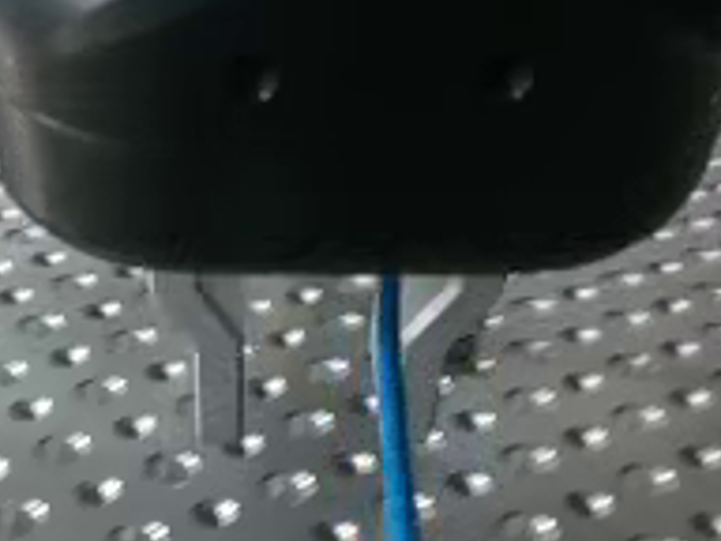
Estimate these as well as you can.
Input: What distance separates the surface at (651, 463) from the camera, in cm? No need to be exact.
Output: Looks like 21 cm.
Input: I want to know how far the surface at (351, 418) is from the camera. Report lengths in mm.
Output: 211 mm.
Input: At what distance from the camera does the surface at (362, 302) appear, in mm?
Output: Depth: 253 mm.
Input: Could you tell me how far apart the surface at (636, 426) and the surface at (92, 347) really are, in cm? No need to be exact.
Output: Around 11 cm.
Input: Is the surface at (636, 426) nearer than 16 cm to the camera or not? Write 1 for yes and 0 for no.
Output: 0
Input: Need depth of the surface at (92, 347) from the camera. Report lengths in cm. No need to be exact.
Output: I'd say 22 cm.
